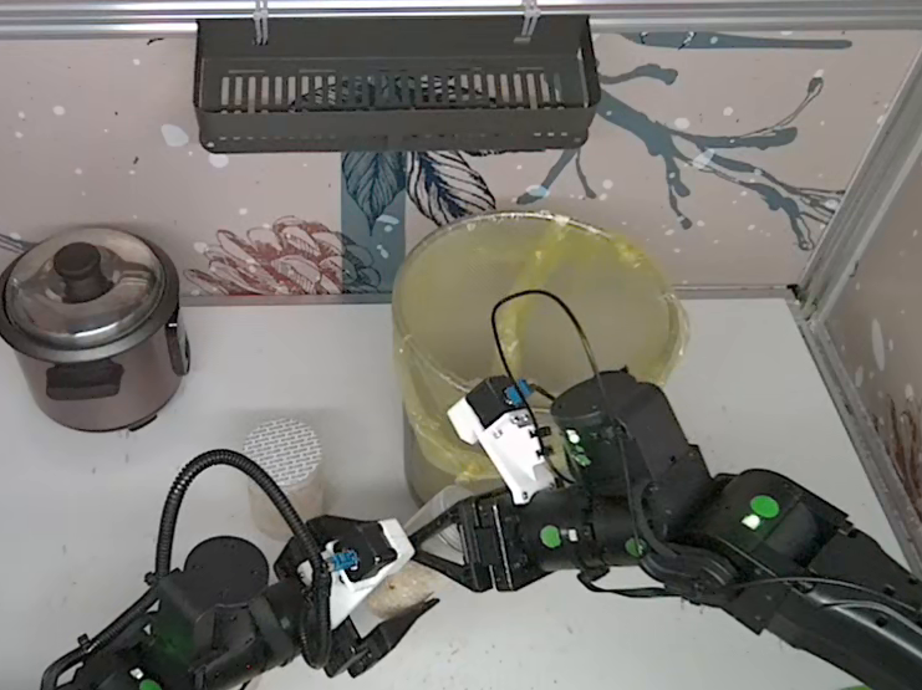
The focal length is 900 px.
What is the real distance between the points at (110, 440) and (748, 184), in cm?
86.3
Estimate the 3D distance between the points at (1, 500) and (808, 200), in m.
1.070
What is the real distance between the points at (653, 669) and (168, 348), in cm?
62.9
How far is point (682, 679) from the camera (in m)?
0.901
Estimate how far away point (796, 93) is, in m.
1.052
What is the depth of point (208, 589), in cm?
58.7
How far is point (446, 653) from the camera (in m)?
0.917
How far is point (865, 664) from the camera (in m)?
0.480
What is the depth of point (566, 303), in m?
0.538
